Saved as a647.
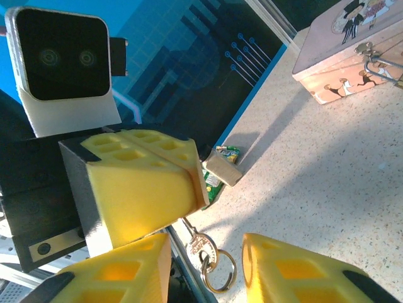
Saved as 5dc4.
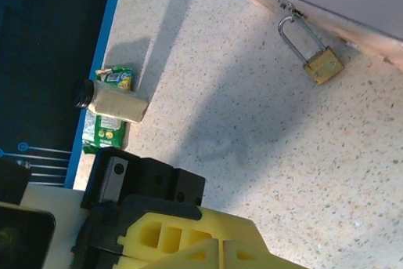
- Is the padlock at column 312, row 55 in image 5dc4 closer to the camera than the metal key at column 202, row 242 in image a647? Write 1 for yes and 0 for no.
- 0
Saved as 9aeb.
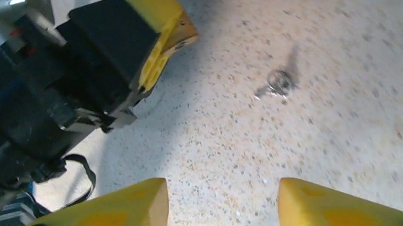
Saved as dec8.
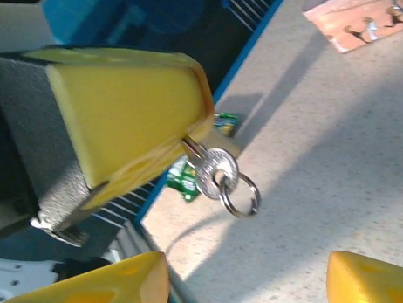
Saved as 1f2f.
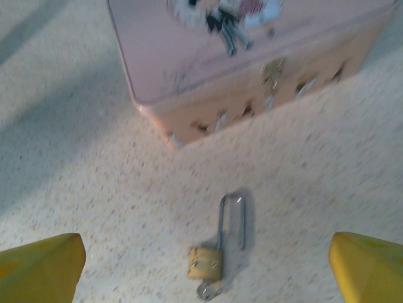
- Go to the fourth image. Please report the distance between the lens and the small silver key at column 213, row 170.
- 9.9 centimetres
